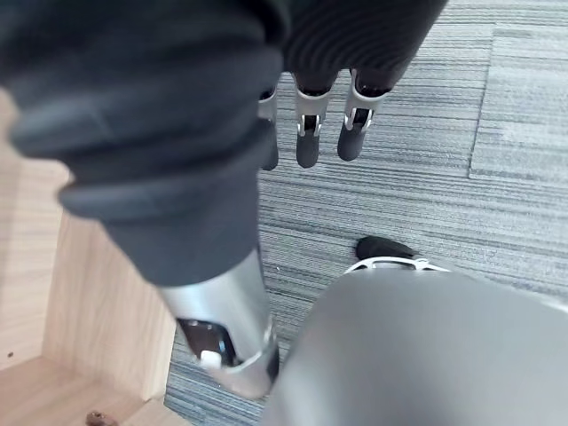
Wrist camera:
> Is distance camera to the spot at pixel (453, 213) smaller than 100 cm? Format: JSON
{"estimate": true}
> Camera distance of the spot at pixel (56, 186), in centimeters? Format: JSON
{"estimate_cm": 68.5}
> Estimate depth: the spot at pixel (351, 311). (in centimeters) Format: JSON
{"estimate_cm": 10.5}
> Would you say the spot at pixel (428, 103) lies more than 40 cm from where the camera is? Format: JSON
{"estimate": true}
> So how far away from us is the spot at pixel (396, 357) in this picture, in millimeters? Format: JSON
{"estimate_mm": 85}
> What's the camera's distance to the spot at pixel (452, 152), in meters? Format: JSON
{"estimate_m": 0.524}
